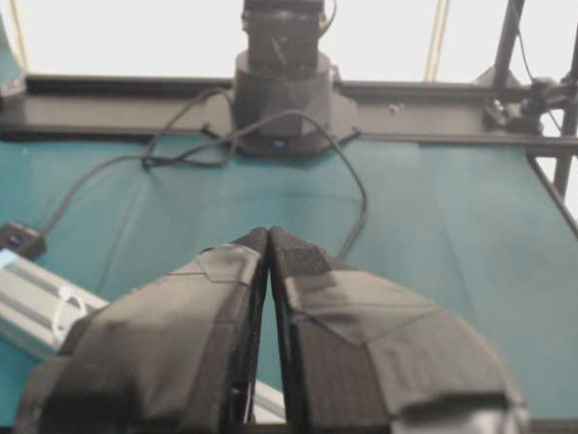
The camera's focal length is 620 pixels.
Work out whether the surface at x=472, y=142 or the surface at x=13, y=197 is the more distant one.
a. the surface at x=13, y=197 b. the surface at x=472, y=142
b. the surface at x=472, y=142
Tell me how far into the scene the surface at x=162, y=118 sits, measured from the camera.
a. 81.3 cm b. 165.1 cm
a. 81.3 cm
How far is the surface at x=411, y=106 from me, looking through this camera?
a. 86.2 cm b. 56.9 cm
a. 86.2 cm
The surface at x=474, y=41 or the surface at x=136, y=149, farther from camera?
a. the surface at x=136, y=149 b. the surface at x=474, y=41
b. the surface at x=474, y=41
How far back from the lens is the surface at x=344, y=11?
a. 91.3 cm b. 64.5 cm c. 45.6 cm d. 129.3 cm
d. 129.3 cm
